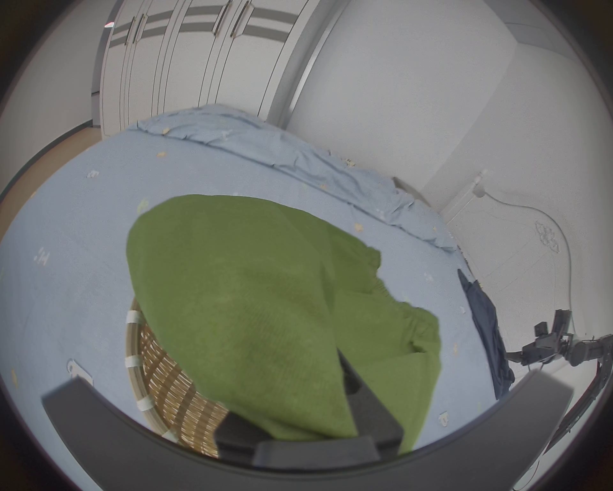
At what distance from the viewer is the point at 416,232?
644mm

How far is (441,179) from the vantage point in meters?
1.31

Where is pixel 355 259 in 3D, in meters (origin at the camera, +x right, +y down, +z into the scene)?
(0.057, 0.016, 0.188)

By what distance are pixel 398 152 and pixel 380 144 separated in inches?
8.40

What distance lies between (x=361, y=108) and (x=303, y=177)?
116.3 centimetres

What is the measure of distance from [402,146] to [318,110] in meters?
0.83

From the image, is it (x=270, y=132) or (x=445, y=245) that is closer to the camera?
(x=270, y=132)

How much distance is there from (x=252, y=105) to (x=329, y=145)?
78.7 cm

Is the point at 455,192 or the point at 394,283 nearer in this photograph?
the point at 394,283

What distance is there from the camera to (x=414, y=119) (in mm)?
1070

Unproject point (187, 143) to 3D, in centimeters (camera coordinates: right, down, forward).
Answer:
(-39.3, -33.9, 41.9)

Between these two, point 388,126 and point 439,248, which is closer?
point 439,248

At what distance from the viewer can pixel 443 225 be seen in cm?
79.4

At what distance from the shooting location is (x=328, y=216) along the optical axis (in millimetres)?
440

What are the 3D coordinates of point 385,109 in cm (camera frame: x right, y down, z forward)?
(66.5, -114.3, 105.7)

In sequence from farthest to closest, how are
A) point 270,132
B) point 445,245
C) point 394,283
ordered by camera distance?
point 445,245
point 270,132
point 394,283

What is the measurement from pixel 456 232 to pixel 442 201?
0.41m

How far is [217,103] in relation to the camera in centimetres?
71.1

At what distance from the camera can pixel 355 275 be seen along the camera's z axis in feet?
0.60

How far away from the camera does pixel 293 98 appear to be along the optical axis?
1.04m

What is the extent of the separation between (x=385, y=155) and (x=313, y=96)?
825 millimetres

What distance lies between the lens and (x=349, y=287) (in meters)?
0.18

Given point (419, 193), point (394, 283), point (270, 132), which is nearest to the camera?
point (394, 283)
